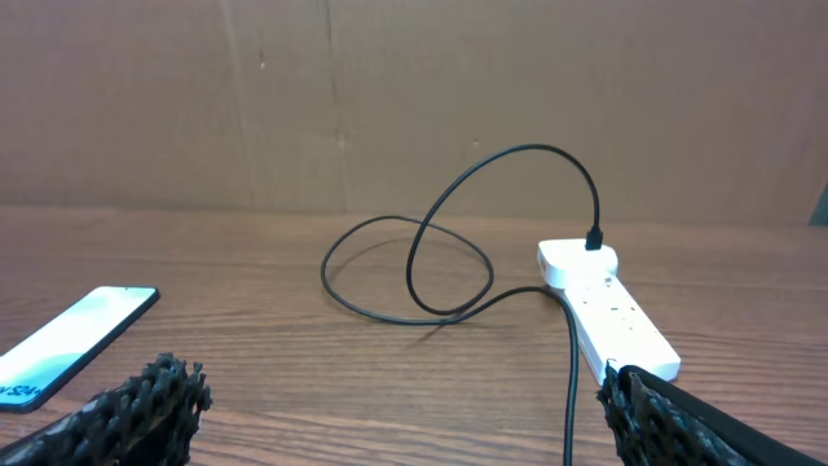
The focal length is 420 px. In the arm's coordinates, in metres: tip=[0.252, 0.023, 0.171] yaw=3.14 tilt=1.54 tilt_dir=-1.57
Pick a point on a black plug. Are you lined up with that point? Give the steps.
Black plug: pixel (595, 240)
Going straight down, the gripper lands: below the picture
Gap right in the picture ≈ 0.178 m
Gap up in the picture ≈ 0.294 m
Picture right, in the arm's axes = (cos(yaw), sin(yaw)) = (cos(3.14), sin(3.14)) = (-1.000, 0.002)
Picture up, in the arm's axes = (-sin(yaw), cos(yaw)) = (-0.002, -1.000)
Move = gap right × picture right + gap up × picture up = 0.178 × (-1.000, 0.002) + 0.294 × (-0.002, -1.000) = (-0.179, -0.294) m
New position = tip + move = (0.252, 0.023) + (-0.179, -0.294) = (0.073, -0.271) m
Length of the move = √((-0.179)² + (-0.294)²) = 0.344 m
Lined up (within 0.02 m)? 0.344 ≥ 0.02, so no
